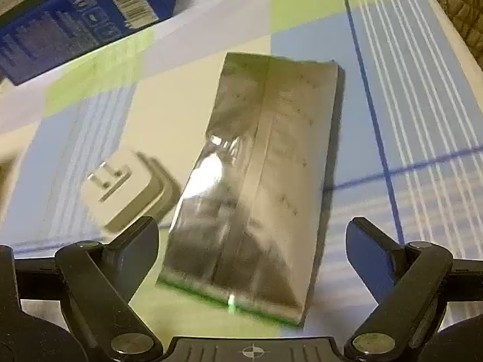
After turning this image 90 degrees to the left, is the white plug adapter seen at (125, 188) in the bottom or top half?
bottom
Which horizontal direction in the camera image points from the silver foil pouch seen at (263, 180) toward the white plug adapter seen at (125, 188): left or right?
left
